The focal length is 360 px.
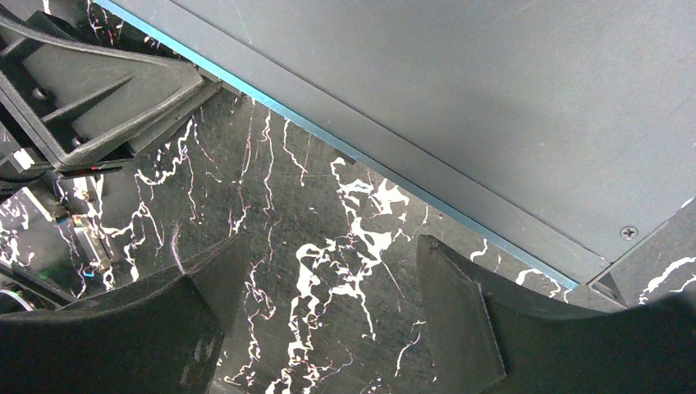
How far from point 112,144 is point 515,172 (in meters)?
0.201

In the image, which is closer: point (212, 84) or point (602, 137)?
point (602, 137)

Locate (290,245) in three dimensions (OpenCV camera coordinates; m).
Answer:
(-0.042, 0.032, 0.257)

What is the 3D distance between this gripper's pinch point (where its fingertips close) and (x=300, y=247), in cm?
11.1

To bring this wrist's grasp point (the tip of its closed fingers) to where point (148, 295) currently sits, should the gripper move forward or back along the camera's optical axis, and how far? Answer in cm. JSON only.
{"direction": "back", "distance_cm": 6.8}

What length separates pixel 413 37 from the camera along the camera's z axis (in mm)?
134

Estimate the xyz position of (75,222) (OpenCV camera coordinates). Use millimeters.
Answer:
(-254, 20, 328)

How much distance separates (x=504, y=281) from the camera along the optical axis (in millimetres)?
93

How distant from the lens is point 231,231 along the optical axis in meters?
0.271

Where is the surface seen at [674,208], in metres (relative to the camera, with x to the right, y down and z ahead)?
(0.120, 0.003, 0.130)

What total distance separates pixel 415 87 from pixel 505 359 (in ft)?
0.347

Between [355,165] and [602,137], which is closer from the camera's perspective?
[602,137]

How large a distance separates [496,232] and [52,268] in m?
0.452

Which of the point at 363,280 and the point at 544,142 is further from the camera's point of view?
the point at 363,280

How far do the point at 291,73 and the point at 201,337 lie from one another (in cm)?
11.1

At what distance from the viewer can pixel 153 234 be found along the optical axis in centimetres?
30.2

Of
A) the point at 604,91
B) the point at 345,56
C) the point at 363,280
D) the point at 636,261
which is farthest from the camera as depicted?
the point at 363,280

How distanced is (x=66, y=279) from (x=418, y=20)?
1.454 feet

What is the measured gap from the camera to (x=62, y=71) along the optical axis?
18.2cm

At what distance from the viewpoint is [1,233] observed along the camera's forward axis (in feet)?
1.265

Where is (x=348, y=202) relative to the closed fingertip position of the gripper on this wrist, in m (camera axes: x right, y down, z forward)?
(0.008, -0.017, 0.077)

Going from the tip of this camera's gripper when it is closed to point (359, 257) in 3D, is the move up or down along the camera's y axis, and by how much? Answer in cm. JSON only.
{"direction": "down", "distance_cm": 2.1}

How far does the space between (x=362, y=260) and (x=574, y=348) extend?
195mm

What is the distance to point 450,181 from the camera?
15.3 centimetres

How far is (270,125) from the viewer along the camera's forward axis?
0.722 ft

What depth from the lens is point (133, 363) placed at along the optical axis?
0.069 metres

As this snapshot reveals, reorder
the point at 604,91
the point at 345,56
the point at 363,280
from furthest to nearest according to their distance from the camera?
the point at 363,280, the point at 345,56, the point at 604,91
